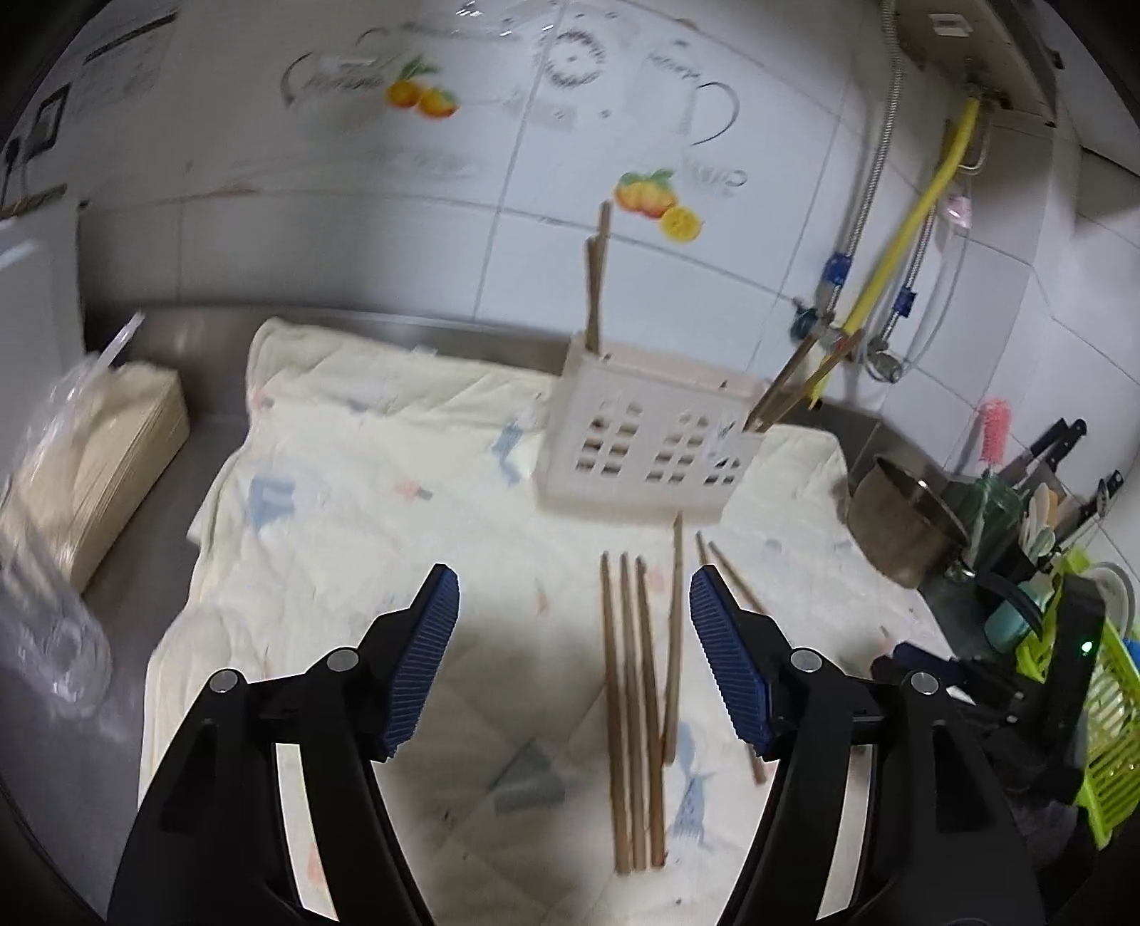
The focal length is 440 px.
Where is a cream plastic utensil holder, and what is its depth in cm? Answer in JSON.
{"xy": [647, 439], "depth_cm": 34.1}
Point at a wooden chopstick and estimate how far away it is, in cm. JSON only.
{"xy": [643, 596], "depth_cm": 31.7}
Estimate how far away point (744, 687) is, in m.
0.075
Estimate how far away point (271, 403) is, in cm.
33.1
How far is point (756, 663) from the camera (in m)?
0.075
